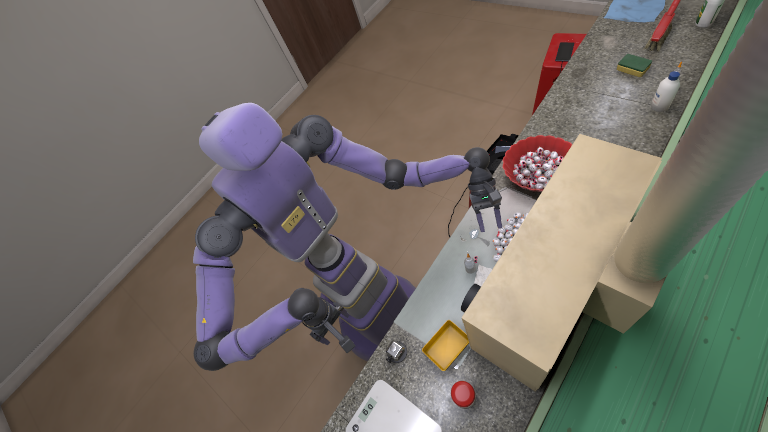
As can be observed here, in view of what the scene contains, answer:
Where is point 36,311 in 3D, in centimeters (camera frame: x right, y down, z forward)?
(-210.6, 57.9, 224.9)

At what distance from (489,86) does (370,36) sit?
4.297 ft

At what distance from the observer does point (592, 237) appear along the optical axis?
821 millimetres

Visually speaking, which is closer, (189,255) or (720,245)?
(720,245)

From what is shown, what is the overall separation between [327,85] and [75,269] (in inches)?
86.06

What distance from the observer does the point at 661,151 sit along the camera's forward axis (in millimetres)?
1209

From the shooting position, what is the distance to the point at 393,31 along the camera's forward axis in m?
3.26

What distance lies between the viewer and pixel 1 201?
1.92 meters

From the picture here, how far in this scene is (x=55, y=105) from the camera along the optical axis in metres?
1.94

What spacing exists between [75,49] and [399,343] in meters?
2.21

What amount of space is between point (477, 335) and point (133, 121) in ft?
7.82

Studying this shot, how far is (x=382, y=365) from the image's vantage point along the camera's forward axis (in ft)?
3.57

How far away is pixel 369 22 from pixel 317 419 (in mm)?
3227

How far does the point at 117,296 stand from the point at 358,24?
9.486ft

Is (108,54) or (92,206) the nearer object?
(108,54)

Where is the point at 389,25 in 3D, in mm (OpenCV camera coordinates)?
(49, -1707, 3326)

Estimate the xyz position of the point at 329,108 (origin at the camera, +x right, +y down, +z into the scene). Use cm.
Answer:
(-43.2, -85.3, 294.4)

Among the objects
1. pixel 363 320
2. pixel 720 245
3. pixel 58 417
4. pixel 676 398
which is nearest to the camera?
pixel 676 398

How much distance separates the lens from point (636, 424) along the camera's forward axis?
0.84m

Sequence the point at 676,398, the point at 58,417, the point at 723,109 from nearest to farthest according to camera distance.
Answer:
1. the point at 723,109
2. the point at 676,398
3. the point at 58,417

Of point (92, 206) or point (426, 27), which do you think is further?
point (426, 27)

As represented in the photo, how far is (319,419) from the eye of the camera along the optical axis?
1.77 m

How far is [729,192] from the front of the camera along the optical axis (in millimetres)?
467
